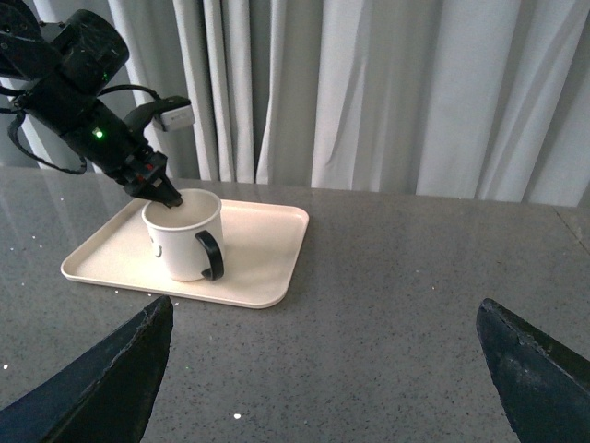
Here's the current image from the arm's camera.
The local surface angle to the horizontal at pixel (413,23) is 81 degrees.
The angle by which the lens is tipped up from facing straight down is 59 degrees.
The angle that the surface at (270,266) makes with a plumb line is 89 degrees.
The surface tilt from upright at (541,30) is 5 degrees.
